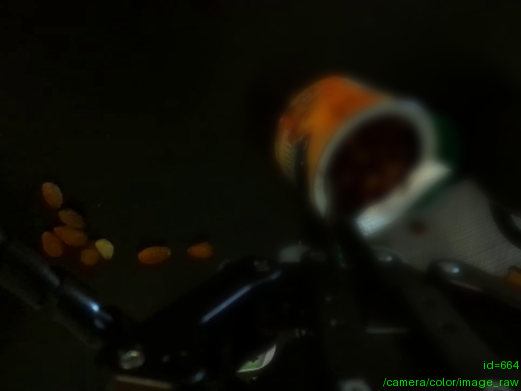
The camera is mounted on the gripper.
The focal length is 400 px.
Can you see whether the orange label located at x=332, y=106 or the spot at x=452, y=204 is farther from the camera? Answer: The spot at x=452, y=204.
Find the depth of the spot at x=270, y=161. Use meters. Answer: Roughly 0.283 metres.
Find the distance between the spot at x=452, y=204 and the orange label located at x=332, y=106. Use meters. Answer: Roughly 0.230 metres.
